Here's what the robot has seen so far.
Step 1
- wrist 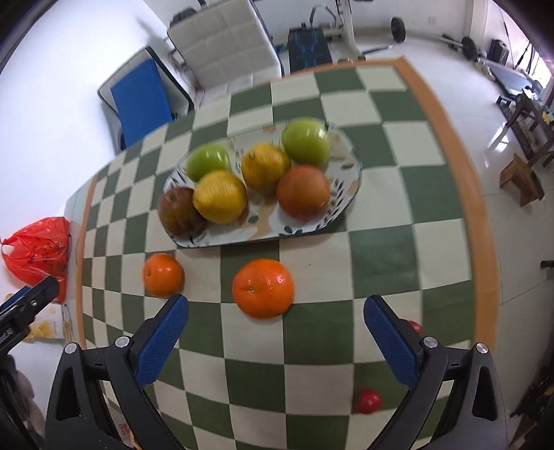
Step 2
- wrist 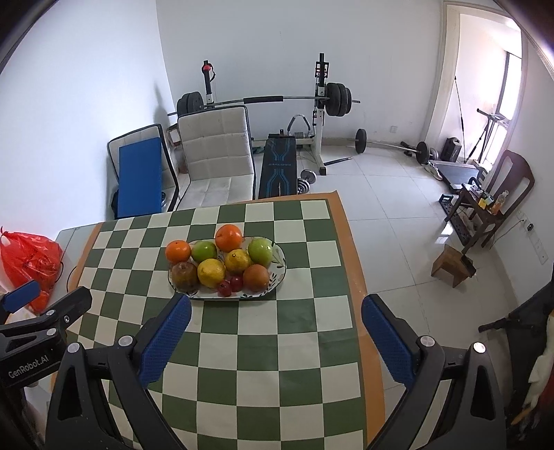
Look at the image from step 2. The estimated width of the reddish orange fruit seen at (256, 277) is 5cm.
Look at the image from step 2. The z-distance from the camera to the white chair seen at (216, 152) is 111cm.
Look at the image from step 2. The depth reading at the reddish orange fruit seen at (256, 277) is 41cm.
